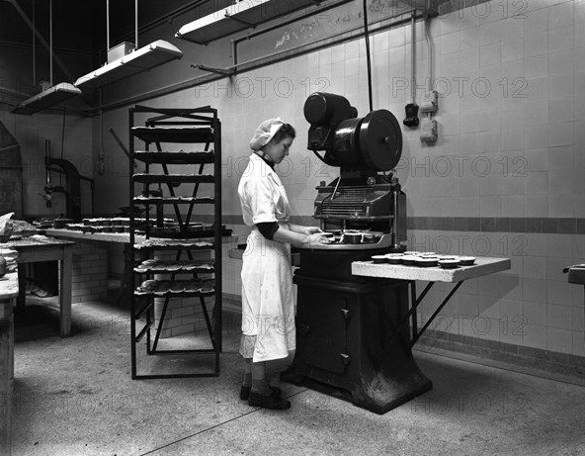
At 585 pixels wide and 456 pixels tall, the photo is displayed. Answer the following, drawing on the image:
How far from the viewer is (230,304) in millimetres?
5977

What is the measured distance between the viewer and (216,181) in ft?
11.5

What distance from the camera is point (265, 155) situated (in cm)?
307

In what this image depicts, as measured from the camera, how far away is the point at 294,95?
517 centimetres

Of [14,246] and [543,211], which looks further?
[14,246]

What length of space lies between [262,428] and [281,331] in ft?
1.78

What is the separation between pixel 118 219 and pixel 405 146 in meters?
3.21

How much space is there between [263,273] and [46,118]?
21.8 ft

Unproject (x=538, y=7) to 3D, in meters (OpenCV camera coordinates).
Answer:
(1.72, -1.54, 3.52)

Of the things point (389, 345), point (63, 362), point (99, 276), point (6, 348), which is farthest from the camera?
point (99, 276)

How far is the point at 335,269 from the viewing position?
10.2 ft

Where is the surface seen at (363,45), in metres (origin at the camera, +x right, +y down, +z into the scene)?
(0.64, -1.64, 4.51)

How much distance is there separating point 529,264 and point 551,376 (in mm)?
788

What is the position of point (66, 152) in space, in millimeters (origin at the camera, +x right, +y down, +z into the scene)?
(-3723, -1239, 8272)

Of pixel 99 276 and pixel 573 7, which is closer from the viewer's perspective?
pixel 573 7

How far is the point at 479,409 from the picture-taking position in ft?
9.94

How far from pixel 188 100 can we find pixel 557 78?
441 cm

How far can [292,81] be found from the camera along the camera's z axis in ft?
17.0

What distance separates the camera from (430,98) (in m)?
4.00

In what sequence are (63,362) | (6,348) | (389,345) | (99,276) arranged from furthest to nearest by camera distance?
(99,276) → (63,362) → (389,345) → (6,348)

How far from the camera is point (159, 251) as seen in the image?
179 inches

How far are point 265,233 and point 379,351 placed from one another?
104 centimetres
